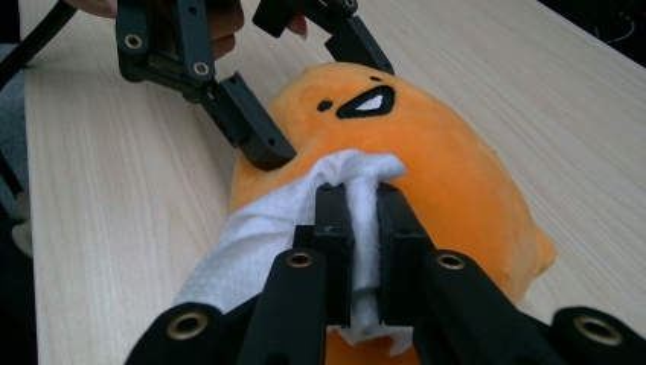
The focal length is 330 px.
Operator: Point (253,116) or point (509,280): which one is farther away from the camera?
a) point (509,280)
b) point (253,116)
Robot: b
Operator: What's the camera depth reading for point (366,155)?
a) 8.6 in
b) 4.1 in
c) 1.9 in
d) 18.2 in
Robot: b
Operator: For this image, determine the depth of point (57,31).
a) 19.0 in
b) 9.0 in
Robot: b
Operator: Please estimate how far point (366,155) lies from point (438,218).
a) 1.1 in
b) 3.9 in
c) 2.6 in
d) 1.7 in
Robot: a
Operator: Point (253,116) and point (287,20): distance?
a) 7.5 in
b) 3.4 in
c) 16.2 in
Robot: b
